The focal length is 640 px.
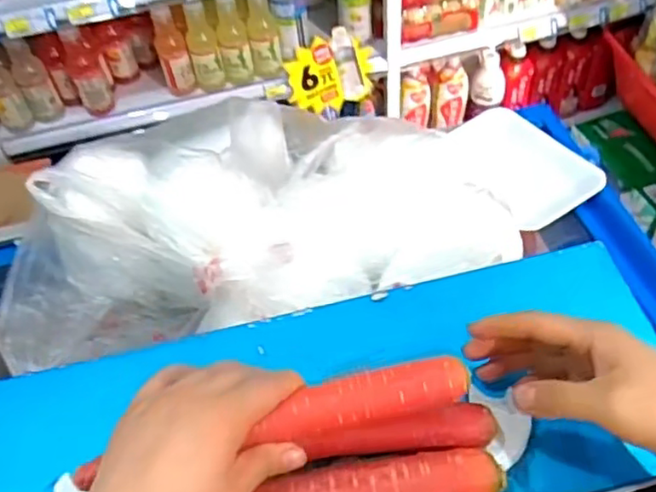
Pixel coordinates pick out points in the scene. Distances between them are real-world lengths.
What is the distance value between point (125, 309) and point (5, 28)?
75.6cm

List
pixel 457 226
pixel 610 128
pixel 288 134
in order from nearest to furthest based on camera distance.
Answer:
pixel 457 226 < pixel 288 134 < pixel 610 128

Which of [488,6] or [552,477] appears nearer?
[552,477]

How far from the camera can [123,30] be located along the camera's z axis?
138.6 cm

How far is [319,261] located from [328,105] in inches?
36.65

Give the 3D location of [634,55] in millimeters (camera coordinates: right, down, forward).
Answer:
(704, -438, 1476)

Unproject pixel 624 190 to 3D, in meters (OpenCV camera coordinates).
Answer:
(0.707, -0.133, 1.533)

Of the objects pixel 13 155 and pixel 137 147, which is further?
pixel 13 155

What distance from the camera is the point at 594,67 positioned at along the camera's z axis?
1715 mm

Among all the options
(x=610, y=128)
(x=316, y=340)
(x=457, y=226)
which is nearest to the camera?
(x=316, y=340)

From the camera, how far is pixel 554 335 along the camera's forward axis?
1.210 feet

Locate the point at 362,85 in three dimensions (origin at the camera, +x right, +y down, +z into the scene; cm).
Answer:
(7.8, -36.5, 145.9)

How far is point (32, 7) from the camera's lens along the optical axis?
115.8 centimetres

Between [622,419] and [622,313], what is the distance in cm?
15.5

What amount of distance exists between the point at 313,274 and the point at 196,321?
4.67 inches

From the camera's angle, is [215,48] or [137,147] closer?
[137,147]

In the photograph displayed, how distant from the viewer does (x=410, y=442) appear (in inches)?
15.37

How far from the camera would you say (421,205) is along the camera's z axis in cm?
64.0

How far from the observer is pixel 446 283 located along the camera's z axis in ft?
1.593

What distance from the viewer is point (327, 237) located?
619mm

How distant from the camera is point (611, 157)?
1.587 m

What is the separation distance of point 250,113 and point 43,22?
70.1 centimetres

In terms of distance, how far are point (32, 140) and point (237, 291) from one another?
3.388ft
